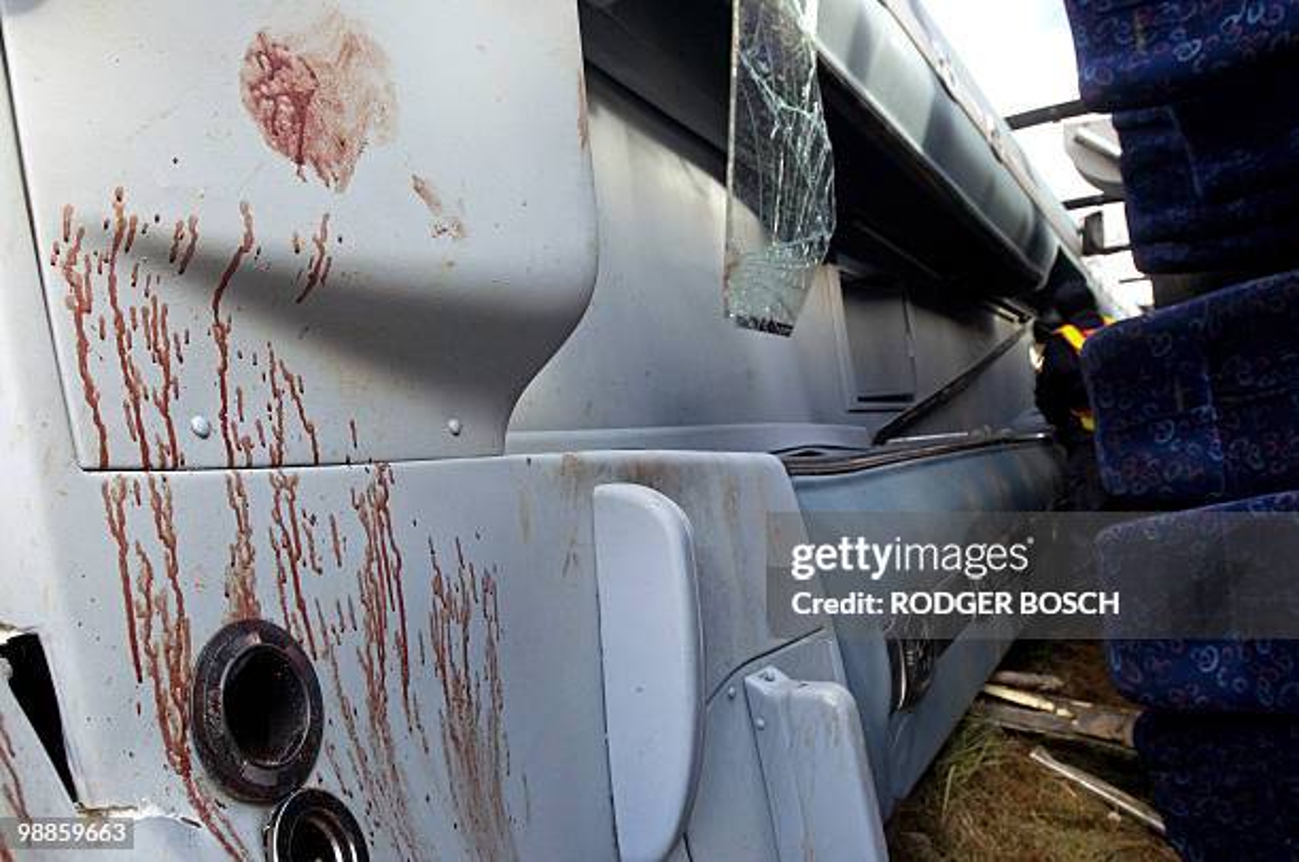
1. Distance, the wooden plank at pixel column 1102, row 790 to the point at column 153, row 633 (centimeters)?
237.6 cm
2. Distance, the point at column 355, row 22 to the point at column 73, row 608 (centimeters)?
59.9 cm
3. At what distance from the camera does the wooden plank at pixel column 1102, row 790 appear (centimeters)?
274.8 cm
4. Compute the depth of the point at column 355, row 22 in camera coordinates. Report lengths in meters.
1.155 m
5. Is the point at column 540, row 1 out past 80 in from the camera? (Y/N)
N
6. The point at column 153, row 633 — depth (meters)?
0.980 m
